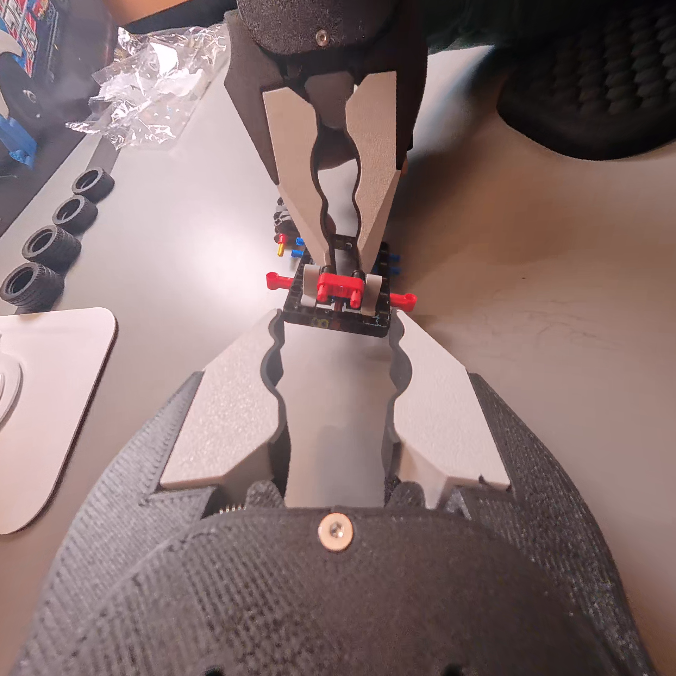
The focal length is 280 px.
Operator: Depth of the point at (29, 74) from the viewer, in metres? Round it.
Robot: 0.35 m.
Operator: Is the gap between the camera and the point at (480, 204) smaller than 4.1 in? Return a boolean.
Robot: False
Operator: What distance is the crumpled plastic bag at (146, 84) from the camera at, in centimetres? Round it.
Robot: 37 cm.
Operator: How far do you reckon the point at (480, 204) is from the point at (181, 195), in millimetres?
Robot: 287 mm.
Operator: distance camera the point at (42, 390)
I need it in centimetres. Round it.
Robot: 23 cm.
